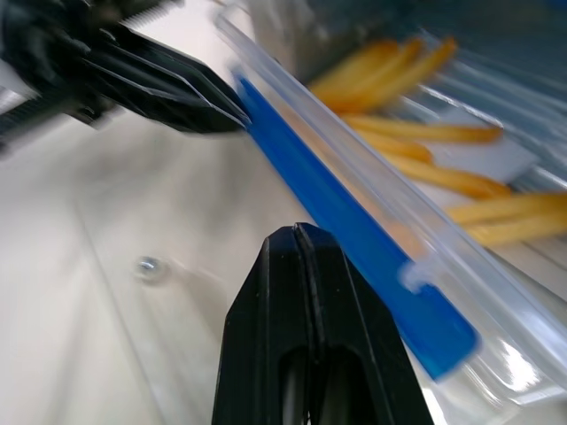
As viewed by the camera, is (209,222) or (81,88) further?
(209,222)

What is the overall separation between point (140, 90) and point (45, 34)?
37mm

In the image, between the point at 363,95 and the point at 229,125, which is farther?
the point at 363,95

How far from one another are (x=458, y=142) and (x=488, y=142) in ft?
0.04

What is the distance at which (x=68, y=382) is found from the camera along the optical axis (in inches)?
5.82

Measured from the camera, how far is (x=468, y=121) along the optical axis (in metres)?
0.18

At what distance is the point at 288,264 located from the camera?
0.07 meters

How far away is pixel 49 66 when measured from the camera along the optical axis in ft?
0.42

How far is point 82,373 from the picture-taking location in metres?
0.15

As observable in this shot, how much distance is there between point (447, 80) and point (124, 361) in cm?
21.9

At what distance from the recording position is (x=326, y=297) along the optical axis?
0.210ft

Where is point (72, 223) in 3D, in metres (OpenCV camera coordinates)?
(-0.123, 0.007, 0.206)

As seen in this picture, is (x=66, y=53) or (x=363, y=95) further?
(x=363, y=95)

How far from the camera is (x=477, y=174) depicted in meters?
0.16

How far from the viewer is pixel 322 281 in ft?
0.22

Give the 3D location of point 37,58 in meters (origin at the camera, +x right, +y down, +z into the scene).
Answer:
(-0.088, -0.056, 0.125)

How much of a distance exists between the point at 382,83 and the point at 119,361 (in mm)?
192

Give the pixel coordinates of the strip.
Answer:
(355, 239)
